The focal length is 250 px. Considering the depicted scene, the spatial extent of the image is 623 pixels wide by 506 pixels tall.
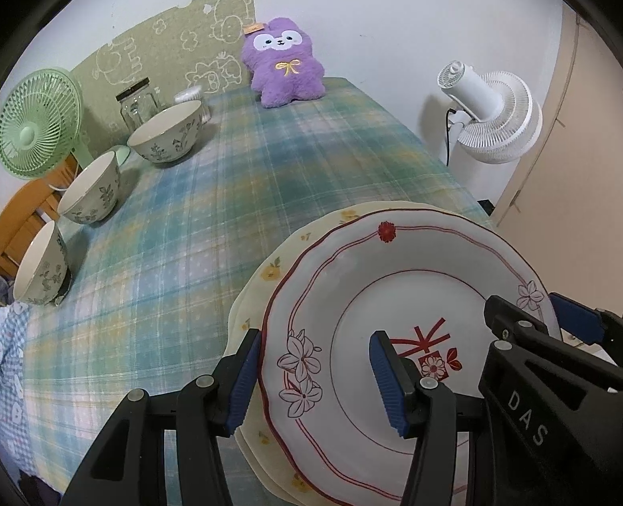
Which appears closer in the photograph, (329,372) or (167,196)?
(329,372)

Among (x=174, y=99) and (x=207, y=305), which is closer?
(x=207, y=305)

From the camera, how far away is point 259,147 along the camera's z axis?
0.303 metres

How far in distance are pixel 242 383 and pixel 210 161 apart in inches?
11.97

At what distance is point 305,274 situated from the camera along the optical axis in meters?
0.130

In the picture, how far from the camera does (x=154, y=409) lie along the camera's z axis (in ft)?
0.195

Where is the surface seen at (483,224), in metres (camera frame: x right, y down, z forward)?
(0.173, -0.032, 0.203)

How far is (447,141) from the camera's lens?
20.43 inches

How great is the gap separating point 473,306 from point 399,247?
2.55 inches

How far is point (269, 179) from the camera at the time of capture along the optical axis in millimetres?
260

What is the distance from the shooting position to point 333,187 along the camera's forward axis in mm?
243

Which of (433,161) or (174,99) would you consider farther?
(174,99)

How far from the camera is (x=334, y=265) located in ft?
0.450

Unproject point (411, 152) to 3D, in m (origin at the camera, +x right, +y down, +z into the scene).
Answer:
(0.124, -0.128, 0.274)

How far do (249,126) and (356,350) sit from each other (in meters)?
0.361

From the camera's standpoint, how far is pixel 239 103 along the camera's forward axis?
42.2cm

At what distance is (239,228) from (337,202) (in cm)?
9.6

